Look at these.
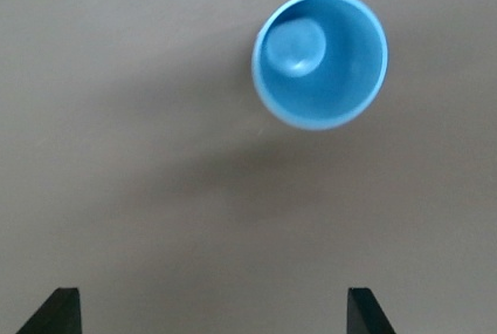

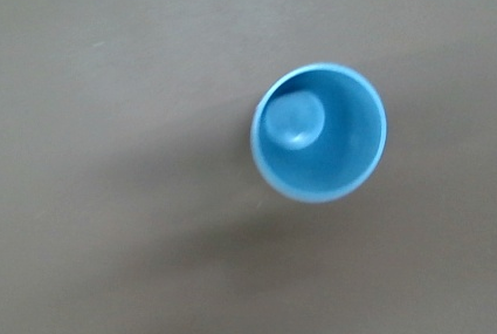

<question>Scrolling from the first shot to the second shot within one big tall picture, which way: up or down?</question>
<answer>up</answer>
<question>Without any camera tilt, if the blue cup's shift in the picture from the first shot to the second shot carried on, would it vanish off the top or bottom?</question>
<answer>bottom</answer>
